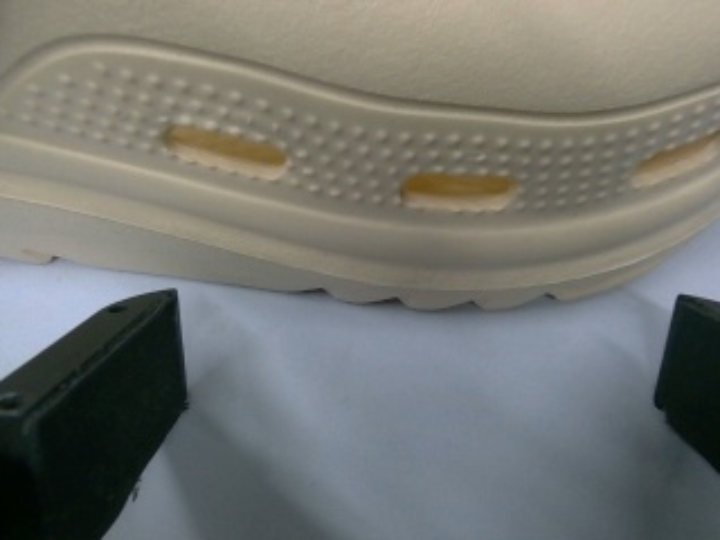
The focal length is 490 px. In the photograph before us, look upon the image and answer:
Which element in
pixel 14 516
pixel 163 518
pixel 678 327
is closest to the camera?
pixel 14 516

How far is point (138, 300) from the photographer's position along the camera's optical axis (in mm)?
83

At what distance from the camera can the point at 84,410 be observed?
0.06 meters

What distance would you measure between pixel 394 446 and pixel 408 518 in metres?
0.02

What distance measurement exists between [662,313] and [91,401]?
0.13m

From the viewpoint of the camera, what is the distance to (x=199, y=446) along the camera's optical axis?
11.8cm

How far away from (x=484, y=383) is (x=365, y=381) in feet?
0.10

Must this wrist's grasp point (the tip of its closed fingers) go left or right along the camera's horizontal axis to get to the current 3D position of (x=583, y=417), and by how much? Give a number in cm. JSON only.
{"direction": "right", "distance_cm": 4.4}

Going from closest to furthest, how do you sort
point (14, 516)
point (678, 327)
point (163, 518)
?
point (14, 516) → point (678, 327) → point (163, 518)

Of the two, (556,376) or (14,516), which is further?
(556,376)

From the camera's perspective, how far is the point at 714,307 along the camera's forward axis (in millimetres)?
80

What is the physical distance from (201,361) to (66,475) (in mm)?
67

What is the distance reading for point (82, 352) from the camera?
0.224ft

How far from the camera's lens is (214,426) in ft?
0.40

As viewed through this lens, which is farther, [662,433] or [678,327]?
[662,433]

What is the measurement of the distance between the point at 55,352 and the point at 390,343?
3.12 inches

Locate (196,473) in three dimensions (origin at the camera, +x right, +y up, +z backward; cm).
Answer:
(-3.8, -4.8, -11.6)

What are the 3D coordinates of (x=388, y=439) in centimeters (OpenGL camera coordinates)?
(0.7, -4.1, -11.8)

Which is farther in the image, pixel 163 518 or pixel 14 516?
pixel 163 518

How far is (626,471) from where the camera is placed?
0.370 ft

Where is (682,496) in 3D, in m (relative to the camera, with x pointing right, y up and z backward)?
(0.074, -0.052, -0.109)

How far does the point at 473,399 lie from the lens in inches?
4.79

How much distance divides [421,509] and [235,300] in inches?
2.82

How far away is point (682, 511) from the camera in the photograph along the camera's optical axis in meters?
0.11

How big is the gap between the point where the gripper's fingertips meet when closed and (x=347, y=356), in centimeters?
2.7

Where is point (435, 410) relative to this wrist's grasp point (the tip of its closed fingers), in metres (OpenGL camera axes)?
(0.007, -0.028, -0.009)
